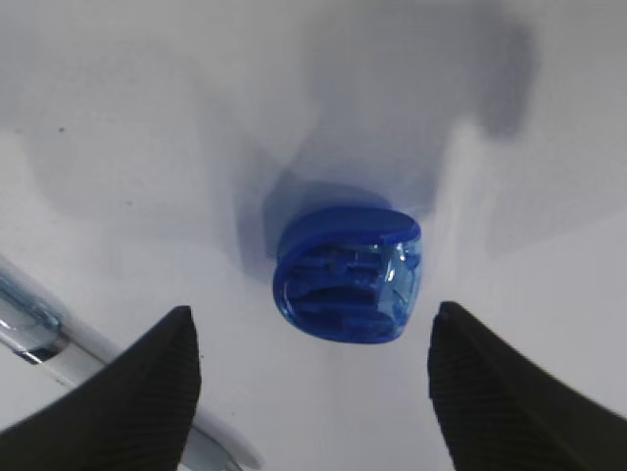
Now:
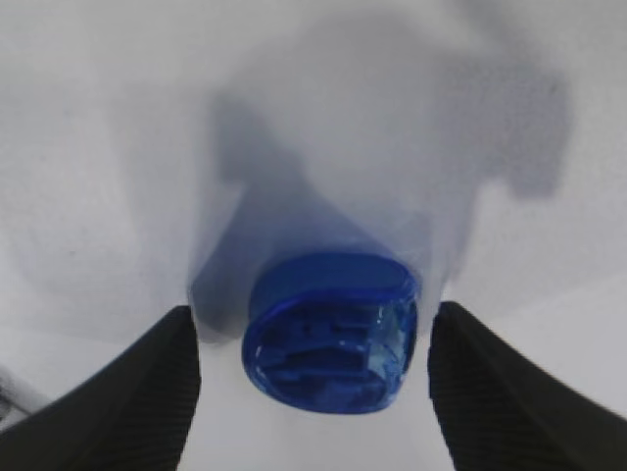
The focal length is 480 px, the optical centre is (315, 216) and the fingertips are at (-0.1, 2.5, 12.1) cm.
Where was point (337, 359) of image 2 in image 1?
[353, 295]
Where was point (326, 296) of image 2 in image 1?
[344, 237]
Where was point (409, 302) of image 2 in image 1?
[415, 248]
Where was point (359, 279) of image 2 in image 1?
[372, 224]
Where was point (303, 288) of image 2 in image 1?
[324, 230]
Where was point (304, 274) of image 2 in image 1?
[325, 220]
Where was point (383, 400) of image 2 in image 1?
[393, 332]
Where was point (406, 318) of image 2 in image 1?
[413, 260]
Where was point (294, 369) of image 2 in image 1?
[317, 303]
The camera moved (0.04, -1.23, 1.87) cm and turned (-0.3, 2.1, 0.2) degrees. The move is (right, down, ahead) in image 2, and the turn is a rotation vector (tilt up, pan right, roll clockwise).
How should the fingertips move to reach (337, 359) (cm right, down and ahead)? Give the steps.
Same point in image 1: (353, 295)
Lens distortion: small
Corrected for the turn = (353, 295) rotated by (0.3, -2.1, -0.2) degrees = (336, 292)
Disparity in y = 292 − 359 = -67 px
Pixels from centre = 292 − 216 = 76 px
Depth = (focal length × move down − pixels from centre × move ahead) ÷ disparity = (480 × (-1.23) − 76 × 1.87) ÷ (-67) = (-590.4 − 142.12) ÷ (-67) = -732.52 ÷ (-67) = 10.9 cm
Right of the camera = (x − centre x) × depth ÷ focal length = (337 − 315) × 10.9 ÷ 480 = 0.5 cm
Down from the camera = (y − centre y) × depth ÷ focal length = (359 − 216) × 10.9 ÷ 480 = 3.2 cm
From the fingertips = (right, down, depth) − fingertips = (0.5, 3.2, 10.9) − (-0.1, 2.5, 12.1) = (0.6, 0.7, -1.2) cm
Is that point where the fingertips would close? yes
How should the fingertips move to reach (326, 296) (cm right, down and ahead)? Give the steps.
Same point in image 1: (344, 237)
Lens distortion: small
Corrected for the turn = (344, 237) rotated by (0.3, -2.1, -0.2) degrees = (326, 234)
Disparity in y = 234 − 296 = -62 px
Pixels from centre = 234 − 216 = 18 px
Depth = (focal length × move down − pixels from centre × move ahead) ÷ disparity = (480 × (-1.23) − 18 × 1.87) ÷ (-62) = (-590.4 − 33.66) ÷ (-62) = -624.06 ÷ (-62) = 10.1 cm
Right of the camera = (x − centre x) × depth ÷ focal length = (326 − 315) × 10.1 ÷ 480 = 0.2 cm
Down from the camera = (y − centre y) × depth ÷ focal length = (296 − 216) × 10.1 ÷ 480 = 1.7 cm
From the fingertips = (right, down, depth) − fingertips = (0.2, 1.7, 10.1) − (-0.1, 2.5, 12.1) = (0.3, -0.8, -2.0) cm
Is that point where the fingertips would close? maybe
